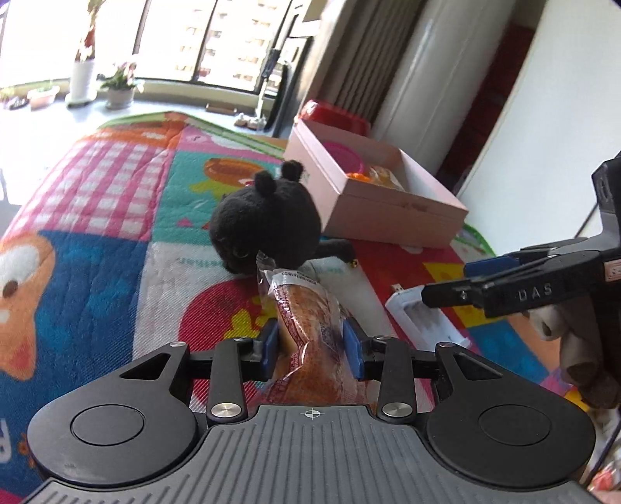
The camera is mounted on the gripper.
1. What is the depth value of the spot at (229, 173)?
34.0 cm.
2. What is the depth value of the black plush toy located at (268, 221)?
18.6 cm.
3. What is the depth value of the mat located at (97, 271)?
16.5 cm.
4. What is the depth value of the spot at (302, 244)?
21.0 cm.
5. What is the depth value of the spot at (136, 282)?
17.5 cm.
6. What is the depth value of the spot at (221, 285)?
20.5 cm.
